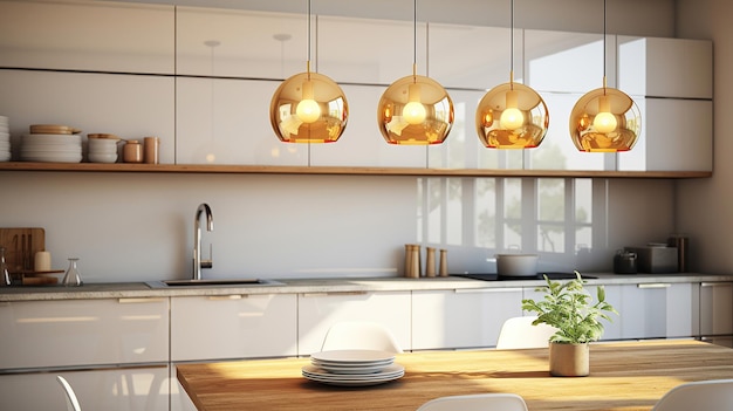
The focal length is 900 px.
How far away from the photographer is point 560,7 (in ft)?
19.2

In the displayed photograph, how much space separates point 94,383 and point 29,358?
0.32 meters

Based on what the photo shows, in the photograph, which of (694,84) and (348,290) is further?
(694,84)

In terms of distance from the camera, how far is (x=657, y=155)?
5.59 meters

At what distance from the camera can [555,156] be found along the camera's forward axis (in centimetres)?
538

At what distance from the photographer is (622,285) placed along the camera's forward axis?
522 cm

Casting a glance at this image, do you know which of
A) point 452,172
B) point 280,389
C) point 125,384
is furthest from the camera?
point 452,172

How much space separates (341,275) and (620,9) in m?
2.60

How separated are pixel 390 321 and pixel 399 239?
0.74 m

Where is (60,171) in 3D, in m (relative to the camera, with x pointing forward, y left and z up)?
(4.84, 1.65, 0.18)

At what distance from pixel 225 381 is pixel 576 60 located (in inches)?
137

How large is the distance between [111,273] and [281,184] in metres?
1.07

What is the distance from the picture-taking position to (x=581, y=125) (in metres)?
3.15

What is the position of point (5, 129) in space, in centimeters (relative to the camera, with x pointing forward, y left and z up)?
(450, 181, 38)

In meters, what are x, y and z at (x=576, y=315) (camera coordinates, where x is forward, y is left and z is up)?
(2.93, -0.68, -0.36)

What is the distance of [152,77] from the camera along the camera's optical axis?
15.6 ft

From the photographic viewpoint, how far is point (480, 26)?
5.45 meters

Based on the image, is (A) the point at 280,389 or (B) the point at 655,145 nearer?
(A) the point at 280,389

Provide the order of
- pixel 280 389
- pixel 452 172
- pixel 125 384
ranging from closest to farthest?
pixel 280 389 < pixel 125 384 < pixel 452 172

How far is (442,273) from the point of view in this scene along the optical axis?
5.32m

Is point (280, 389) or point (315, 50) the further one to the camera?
point (315, 50)

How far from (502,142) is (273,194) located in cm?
238

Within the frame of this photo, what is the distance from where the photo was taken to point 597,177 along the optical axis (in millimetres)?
5715
